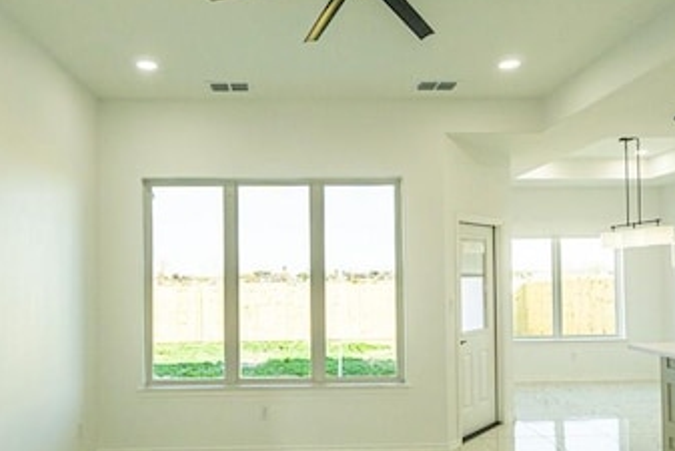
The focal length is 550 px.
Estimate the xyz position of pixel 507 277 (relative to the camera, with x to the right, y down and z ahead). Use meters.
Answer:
(1.72, 0.56, 5.70)

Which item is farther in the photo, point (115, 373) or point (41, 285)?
point (115, 373)

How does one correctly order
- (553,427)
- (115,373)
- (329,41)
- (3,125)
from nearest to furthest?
(3,125) → (329,41) → (115,373) → (553,427)

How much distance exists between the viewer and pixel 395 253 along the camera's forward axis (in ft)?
16.0

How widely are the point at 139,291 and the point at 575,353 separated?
617cm

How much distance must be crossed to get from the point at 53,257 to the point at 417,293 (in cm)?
286

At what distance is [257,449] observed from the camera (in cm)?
453

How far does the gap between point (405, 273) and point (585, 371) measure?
457 centimetres

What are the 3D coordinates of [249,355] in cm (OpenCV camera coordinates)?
(-78, 116, 473)

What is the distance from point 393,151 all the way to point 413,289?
1.21 m

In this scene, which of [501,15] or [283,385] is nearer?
[501,15]

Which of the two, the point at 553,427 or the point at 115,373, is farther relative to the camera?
the point at 553,427

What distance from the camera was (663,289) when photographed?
810 centimetres

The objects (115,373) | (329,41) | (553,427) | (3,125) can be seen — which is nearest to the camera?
(3,125)

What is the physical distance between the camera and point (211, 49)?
12.3ft

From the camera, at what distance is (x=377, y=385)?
184 inches

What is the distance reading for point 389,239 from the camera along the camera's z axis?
4.91m

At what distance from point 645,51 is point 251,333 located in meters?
3.52

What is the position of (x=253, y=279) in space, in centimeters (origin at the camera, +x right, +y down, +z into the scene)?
(-75, 49, 482)

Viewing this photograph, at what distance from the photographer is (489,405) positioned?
18.0 feet

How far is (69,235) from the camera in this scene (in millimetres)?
3993

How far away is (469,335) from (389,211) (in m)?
1.52

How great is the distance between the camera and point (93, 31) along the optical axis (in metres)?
3.45
